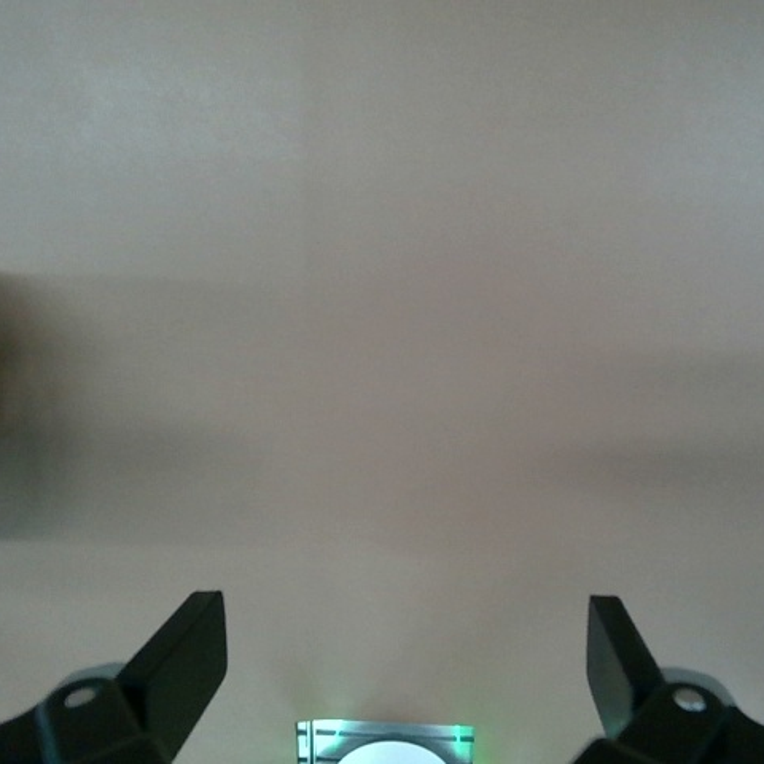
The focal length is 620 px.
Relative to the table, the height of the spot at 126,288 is 0.0 cm.
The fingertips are 40.0 cm off the table.
